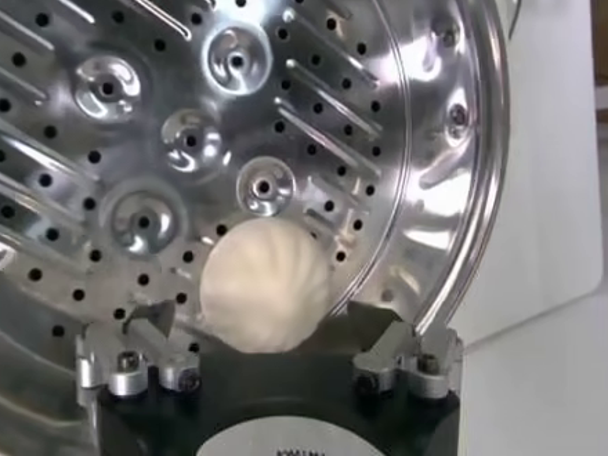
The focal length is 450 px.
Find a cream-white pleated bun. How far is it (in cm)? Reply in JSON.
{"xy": [266, 292], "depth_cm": 23.0}
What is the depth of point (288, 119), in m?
0.269
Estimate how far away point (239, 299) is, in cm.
23.3
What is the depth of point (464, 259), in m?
0.236
